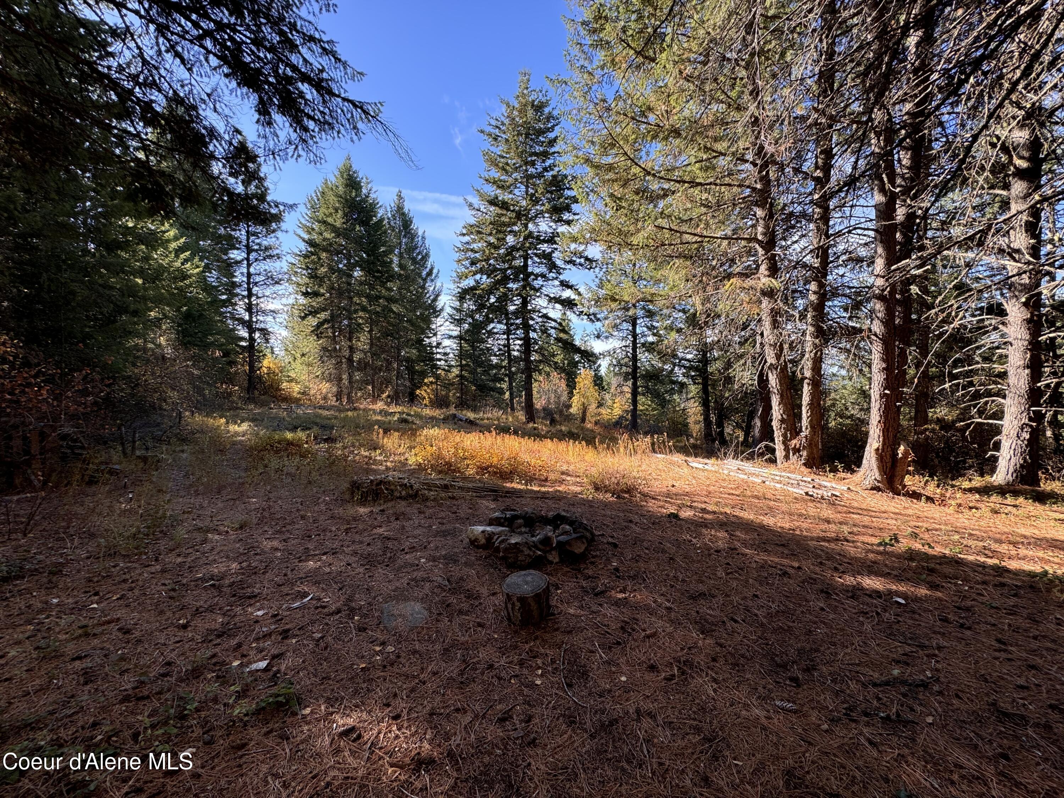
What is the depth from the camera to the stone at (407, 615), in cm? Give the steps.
Edges: (381, 617), (428, 613)
Actual span across the line of sight ≈ 34.8 cm
Span in pixels = √((428 - 381)² + (617 - 613)²) = 47 px
Focal length ≈ 370 px
Distance = focal length · actual span / span in pixels = 370 · 34.8 / 47 = 274.0 cm
